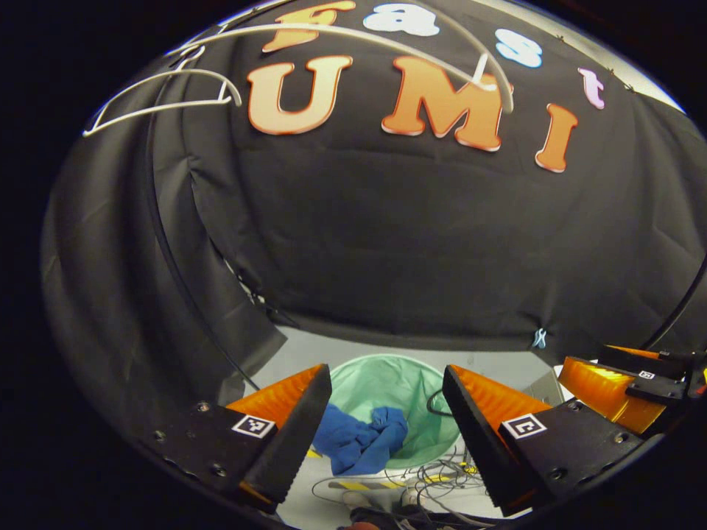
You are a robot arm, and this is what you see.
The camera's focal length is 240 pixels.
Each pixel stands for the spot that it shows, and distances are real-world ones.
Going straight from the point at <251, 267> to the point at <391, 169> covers 71.4 centimetres.
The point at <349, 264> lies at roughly 87.6 centimetres from the camera.
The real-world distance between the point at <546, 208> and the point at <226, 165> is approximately 109.6 centimetres.
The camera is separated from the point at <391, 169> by 61.6 centimetres.
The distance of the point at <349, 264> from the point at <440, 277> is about 34.7 centimetres.
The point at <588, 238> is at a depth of 53.9 centimetres.
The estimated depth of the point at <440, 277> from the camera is 83.3 centimetres.
